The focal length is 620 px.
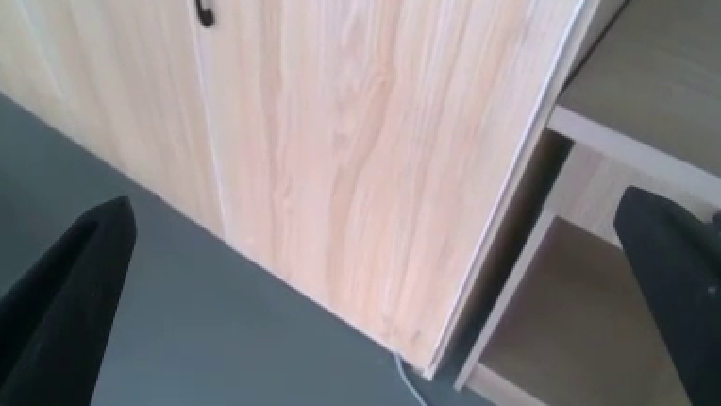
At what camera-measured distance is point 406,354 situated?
3.440 ft

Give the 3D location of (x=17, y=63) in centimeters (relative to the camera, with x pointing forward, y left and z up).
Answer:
(113.3, 63.3, 25.8)

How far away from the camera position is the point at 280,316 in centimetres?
118.4

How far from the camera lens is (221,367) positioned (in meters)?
1.108

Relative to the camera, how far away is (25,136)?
1319 mm

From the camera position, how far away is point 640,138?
22.27 inches

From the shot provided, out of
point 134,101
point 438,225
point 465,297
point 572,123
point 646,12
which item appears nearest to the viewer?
point 572,123

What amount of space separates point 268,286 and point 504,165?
67.8 cm

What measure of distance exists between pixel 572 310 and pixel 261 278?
57.9 cm

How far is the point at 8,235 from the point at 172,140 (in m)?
0.445

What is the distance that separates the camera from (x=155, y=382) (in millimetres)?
1075

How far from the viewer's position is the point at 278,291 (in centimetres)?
121.7

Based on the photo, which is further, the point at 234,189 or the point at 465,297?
the point at 234,189

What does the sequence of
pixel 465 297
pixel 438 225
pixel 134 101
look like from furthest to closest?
pixel 134 101 > pixel 465 297 > pixel 438 225

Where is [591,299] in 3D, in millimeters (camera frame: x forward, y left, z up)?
(1118, -406, -172)

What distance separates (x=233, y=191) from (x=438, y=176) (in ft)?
1.327

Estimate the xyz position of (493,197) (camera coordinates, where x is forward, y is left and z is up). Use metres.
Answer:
(0.702, -0.147, 0.004)

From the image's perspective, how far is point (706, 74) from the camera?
0.626 meters

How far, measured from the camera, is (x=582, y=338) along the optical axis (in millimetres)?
1069

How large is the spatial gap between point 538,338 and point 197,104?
0.670 meters

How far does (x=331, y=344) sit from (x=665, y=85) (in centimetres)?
74.5

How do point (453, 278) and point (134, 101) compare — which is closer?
point (453, 278)
